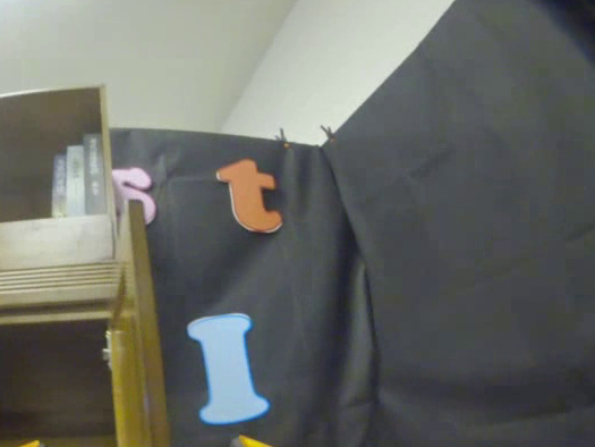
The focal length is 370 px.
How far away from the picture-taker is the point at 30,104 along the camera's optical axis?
0.61 m

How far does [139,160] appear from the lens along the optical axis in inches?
41.19

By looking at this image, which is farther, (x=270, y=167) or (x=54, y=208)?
(x=270, y=167)

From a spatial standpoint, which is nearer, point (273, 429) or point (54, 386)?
point (54, 386)

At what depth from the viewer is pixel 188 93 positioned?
7.734 ft

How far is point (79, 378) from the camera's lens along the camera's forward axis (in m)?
0.58

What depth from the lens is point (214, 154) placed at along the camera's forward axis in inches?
47.18

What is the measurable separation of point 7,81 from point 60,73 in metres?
0.34

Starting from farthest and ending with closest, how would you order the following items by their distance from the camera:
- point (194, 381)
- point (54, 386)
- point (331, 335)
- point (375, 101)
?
point (375, 101) → point (331, 335) → point (194, 381) → point (54, 386)

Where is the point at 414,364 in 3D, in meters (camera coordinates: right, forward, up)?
(0.344, 0.878, -0.381)

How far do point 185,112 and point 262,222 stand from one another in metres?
1.81

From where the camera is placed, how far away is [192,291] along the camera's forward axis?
0.87m

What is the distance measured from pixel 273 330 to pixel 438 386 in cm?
47.4

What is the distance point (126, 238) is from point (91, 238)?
0.30m

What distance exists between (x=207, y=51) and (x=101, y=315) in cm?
221.7

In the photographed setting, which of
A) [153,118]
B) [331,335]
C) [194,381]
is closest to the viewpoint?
[194,381]

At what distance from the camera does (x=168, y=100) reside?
92.01 inches

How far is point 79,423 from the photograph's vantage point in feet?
1.74

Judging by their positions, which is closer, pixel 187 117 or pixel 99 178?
pixel 99 178

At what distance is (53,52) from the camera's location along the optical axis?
1.59 metres

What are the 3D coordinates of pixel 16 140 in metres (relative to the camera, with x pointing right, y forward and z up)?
(-0.631, 0.662, 0.271)

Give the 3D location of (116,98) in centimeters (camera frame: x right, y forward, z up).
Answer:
(-109.7, 211.6, 101.9)

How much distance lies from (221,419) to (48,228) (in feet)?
2.03
